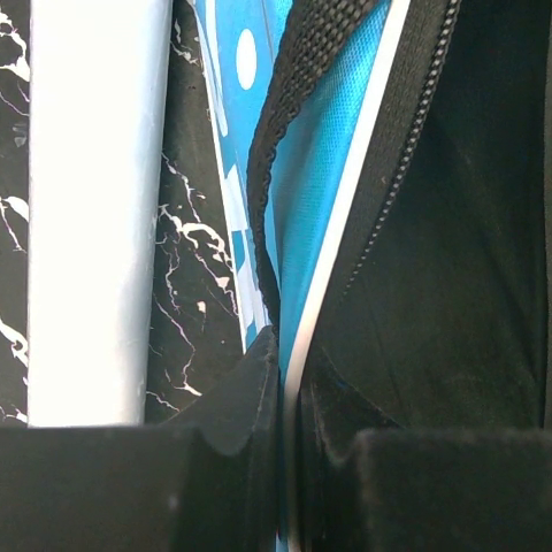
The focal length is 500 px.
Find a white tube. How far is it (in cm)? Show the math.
Location: (100, 40)
Edges: (31, 212), (155, 213)
Size in pixels = √((155 − 31)² + (213 − 212)²) = 124 px
Physical size ≈ 6.0 cm
Depth = focal length × physical size / size in pixels = 500 × 6.0 / 124 = 24.2 cm
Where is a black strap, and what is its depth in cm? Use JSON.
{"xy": [331, 31], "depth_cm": 9.0}
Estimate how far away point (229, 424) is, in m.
0.078
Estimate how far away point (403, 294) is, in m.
0.298
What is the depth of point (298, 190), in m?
0.105
